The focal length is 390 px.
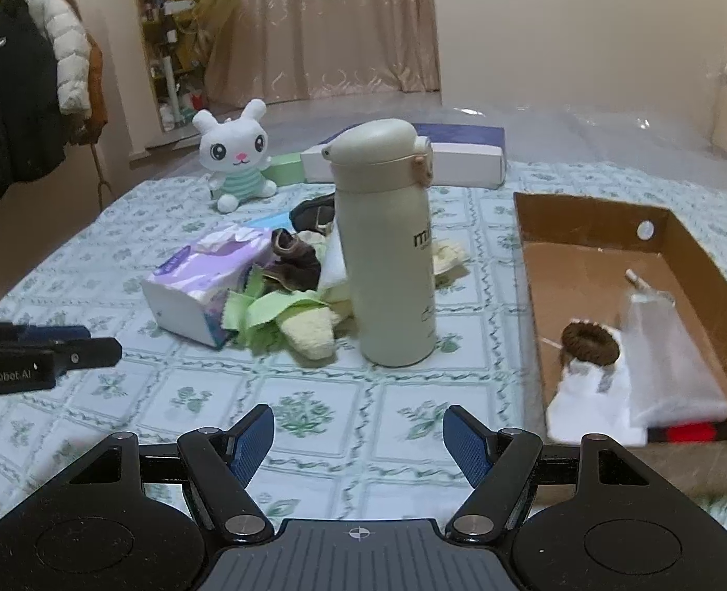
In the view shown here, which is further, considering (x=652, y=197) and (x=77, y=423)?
(x=652, y=197)

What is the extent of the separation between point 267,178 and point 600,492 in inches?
29.05

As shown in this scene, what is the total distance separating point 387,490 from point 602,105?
156.6 centimetres

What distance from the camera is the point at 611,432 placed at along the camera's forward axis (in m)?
0.203

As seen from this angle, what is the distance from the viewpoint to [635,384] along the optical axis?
23.1 cm

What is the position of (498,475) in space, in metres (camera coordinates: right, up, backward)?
(0.030, -0.039, -0.076)

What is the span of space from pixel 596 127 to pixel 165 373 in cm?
131.1

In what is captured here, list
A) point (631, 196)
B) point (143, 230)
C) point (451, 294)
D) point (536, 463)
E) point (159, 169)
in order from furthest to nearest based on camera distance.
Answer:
point (159, 169), point (143, 230), point (631, 196), point (451, 294), point (536, 463)

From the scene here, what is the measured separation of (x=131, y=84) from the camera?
1.478m

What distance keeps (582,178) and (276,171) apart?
577mm

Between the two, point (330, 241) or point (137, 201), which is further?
point (137, 201)

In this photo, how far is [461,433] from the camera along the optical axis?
120mm

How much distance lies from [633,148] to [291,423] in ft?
3.530

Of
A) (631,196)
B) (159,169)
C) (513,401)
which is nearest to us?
(513,401)

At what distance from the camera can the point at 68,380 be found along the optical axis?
327 millimetres

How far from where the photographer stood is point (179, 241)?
57.0cm

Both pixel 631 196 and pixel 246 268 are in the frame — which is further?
pixel 631 196

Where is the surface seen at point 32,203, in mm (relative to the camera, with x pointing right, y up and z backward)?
(-1334, 401, -1121)

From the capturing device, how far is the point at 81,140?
3.376 feet

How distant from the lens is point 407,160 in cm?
23.2

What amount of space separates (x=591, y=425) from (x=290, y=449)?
20.3cm

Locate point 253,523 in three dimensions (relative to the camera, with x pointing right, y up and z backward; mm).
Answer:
(-20, -40, -58)

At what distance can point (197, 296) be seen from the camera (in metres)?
0.321
